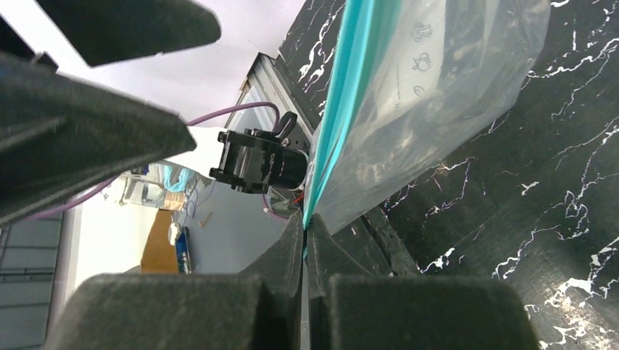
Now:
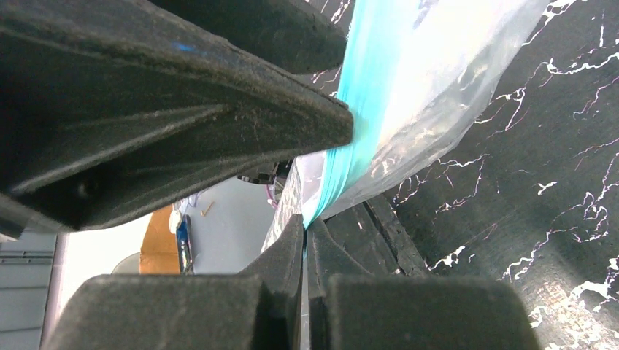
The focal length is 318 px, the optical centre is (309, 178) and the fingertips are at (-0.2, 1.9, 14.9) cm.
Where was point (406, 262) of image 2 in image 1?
[399, 265]
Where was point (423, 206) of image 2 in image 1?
[413, 210]
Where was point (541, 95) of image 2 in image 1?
[521, 98]
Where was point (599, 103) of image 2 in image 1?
[575, 104]
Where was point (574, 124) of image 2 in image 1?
[553, 125]
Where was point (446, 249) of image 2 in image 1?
[437, 251]
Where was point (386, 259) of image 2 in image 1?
[380, 263]
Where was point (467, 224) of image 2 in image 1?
[456, 226]
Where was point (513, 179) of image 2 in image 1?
[498, 180]
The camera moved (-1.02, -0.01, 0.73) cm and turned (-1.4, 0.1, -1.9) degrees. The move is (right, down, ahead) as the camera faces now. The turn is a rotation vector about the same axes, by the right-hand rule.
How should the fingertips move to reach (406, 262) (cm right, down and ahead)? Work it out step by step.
Same point in image 1: (399, 265)
Lens distortion: small
With the camera's turn undone = (399, 265) rotated by (1.4, -0.1, 1.9) degrees = (395, 260)
Parallax in x = 395 - 406 = -11 px
Pixels from centre = 395 - 309 = 86 px
Depth = (focal length · move right - pixels from centre · move ahead) / parallax = (318 · (-1.02) - 86 · 0.73) / (-11) = (-324.36 - 62.78) / (-11) = -387.14 / (-11) = 35.2 cm
Right of the camera = (x - centre x) · depth / focal length = (406 - 309) · 35.2 / 318 = 10.7 cm
Down from the camera = (y - centre y) · depth / focal length = (262 - 178) · 35.2 / 318 = 9.3 cm
Offset = (right, down, depth) - fingertips = (10.7, 9.3, 35.2) - (-0.2, 1.9, 14.9) = (10.9, 7.4, 20.3) cm
Would the fingertips close on that exact spot? no
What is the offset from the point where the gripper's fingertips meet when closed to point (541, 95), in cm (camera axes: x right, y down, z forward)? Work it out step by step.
Same point in image 1: (521, 98)
Lens distortion: small
With the camera's turn undone = (521, 98) rotated by (1.4, -0.1, 1.9) degrees = (524, 97)
Parallax in x = 524 - 541 = -17 px
Pixels from centre = 524 - 309 = 215 px
Depth = (focal length · move right - pixels from centre · move ahead) / parallax = (318 · (-1.02) - 215 · 0.73) / (-17) = (-324.36 - 156.95) / (-17) = -481.31 / (-17) = 28.3 cm
Right of the camera ≈ 20.9 cm
Down from the camera ≈ -7.5 cm
Offset = (right, down, depth) - fingertips = (20.9, -7.5, 28.3) - (-0.2, 1.9, 14.9) = (21.1, -9.4, 13.4) cm
Would the fingertips close on that exact spot? no
